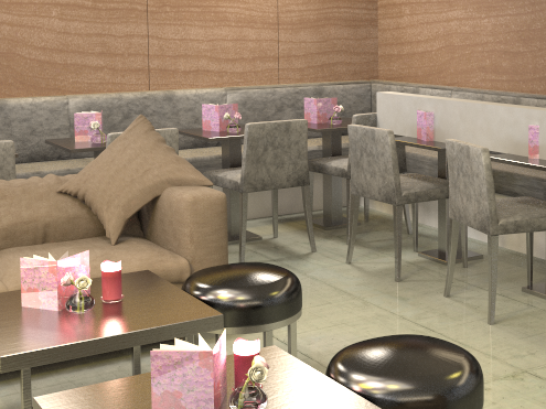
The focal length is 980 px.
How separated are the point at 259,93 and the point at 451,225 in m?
2.55

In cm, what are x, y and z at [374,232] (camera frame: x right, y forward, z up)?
(63, 605, -17)

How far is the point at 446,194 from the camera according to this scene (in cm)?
500

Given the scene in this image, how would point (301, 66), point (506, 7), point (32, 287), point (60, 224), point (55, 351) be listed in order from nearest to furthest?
point (55, 351)
point (32, 287)
point (60, 224)
point (506, 7)
point (301, 66)

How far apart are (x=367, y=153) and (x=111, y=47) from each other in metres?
2.21

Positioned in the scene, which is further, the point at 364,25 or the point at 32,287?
the point at 364,25

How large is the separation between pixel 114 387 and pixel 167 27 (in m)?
4.33

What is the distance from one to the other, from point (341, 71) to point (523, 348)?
372 centimetres

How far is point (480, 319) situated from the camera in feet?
14.1

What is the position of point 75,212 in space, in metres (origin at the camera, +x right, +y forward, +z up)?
(-0.81, 4.22, -0.02)

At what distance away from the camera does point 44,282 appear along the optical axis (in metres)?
3.23

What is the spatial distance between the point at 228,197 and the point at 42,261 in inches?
108

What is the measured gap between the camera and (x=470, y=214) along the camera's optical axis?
14.2 feet

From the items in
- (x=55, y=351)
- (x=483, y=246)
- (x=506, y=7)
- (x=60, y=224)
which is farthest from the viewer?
(x=506, y=7)

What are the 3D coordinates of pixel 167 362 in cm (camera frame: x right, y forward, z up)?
(-24, 233, -35)

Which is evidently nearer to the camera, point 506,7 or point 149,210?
point 149,210

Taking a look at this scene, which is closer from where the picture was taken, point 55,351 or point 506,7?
point 55,351

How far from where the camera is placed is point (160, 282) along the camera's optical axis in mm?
3506

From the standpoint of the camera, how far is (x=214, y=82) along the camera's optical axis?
267 inches

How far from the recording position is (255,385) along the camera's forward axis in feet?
7.72

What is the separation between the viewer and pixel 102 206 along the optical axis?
163 inches

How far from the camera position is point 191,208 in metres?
3.96

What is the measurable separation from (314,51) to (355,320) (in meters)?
3.19
